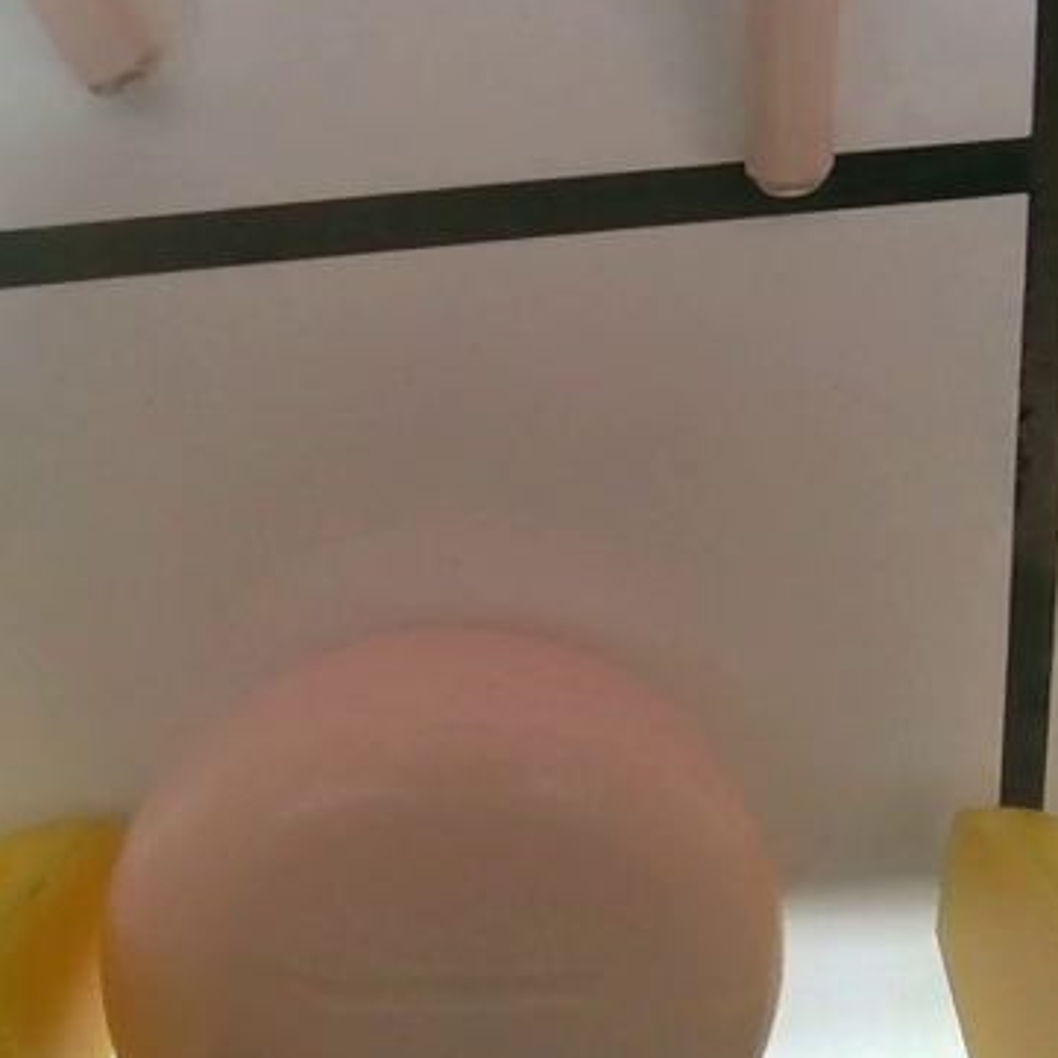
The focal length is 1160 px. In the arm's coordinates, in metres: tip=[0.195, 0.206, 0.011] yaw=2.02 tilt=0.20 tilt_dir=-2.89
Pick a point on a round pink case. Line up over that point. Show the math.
Round pink case: pixel (444, 892)
Where the gripper would land: (534, 876)
Error right in the picture ~ -0.007 m
Error up in the picture ~ 0.009 m
Picture right, in the arm's axes = (cos(yaw), sin(yaw)) = (cos(2.02), sin(2.02)) = (-0.434, 0.901)
Picture up, in the arm's axes = (-sin(yaw), cos(yaw)) = (-0.901, -0.434)
Move = error right * picture right + error up * picture up = -0.007 * (-0.434, 0.901) + 0.009 * (-0.901, -0.434) = (-0.005, -0.010) m
New position = tip + move = (0.195, 0.206) + (-0.005, -0.010) = (0.190, 0.196) m
Length of the move = sqrt((-0.005)**2 + (-0.010)**2) = 0.011 m
Already lined up (within 0.02 m)? 0.011 < 0.02, so yes
